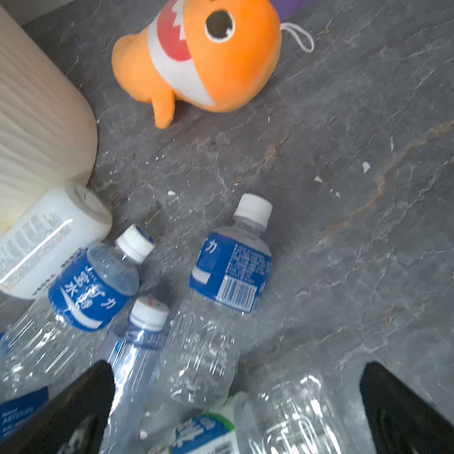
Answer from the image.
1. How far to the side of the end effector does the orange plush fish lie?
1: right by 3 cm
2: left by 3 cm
2
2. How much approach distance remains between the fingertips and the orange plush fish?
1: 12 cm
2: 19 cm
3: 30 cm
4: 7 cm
2
